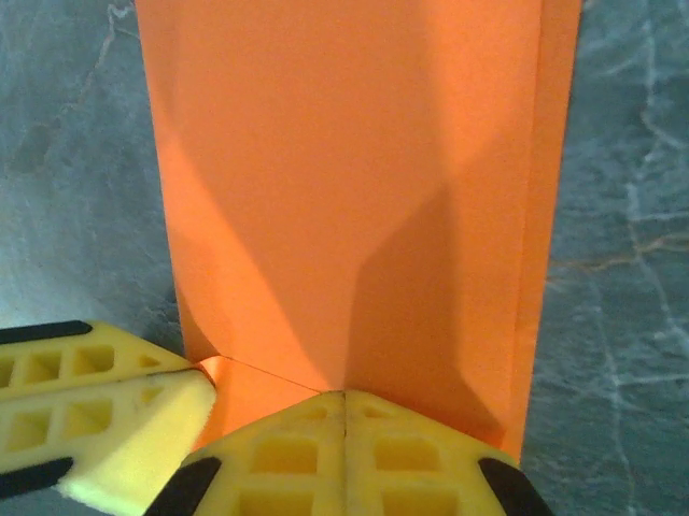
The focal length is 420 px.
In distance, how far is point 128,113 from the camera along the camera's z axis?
0.413ft

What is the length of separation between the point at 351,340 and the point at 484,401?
2.9cm

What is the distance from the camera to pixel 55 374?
0.382 feet

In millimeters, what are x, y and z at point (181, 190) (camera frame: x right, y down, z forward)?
(-46, -18, 116)

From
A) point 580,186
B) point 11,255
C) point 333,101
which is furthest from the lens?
point 11,255

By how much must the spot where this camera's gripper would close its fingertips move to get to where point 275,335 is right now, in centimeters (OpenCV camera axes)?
(-1.9, -1.5, 1.1)

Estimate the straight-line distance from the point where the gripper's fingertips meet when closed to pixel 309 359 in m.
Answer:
0.01

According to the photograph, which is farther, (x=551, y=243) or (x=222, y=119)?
(x=222, y=119)

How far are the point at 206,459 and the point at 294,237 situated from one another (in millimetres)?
47

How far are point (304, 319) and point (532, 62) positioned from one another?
0.07 metres

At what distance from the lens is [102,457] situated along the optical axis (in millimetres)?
95

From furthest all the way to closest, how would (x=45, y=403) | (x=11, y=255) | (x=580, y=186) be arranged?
1. (x=11, y=255)
2. (x=45, y=403)
3. (x=580, y=186)

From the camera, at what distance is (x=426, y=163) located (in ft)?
0.23

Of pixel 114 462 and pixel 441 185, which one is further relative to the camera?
pixel 114 462

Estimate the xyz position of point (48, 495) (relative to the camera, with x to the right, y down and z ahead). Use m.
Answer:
(-0.063, 0.051, 0.088)

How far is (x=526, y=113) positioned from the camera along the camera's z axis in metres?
0.06

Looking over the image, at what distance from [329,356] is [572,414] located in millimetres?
49

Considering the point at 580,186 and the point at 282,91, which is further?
the point at 282,91

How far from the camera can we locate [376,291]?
8.4 cm

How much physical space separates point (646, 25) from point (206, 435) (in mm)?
146

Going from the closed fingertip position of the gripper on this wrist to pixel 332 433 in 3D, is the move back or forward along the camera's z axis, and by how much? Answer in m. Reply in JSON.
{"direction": "back", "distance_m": 0.022}

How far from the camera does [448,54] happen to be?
0.07m

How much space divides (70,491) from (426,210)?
0.10 m

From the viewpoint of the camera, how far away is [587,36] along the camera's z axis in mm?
56

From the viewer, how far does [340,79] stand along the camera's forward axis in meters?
0.08

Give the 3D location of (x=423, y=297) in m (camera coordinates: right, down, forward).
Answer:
(0.014, 0.008, 0.077)

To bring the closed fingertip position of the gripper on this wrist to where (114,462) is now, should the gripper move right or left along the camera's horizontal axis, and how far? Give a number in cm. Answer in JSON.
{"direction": "left", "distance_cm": 5.4}
